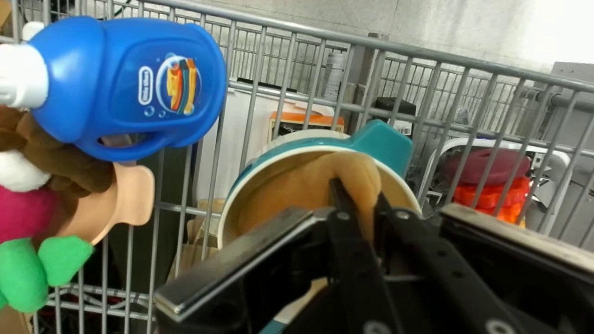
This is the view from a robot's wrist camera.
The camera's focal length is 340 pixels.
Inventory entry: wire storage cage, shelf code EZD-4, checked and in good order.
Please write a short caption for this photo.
A robotic gripper works among colourful toys and wire mesh bins.

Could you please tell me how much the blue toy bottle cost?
The photo can't show its price.

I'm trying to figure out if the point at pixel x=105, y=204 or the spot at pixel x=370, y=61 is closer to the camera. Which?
The point at pixel x=105, y=204 is nearer the lens.

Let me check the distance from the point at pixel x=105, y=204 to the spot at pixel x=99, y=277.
Best guess: 146 mm.

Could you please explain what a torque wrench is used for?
It is used to tighten a bolt or nut to a set amount of turning force.

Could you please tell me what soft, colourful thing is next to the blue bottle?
A plush toy with brown, pink and green parts is next to the blue bottle.

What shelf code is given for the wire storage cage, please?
EZD-4

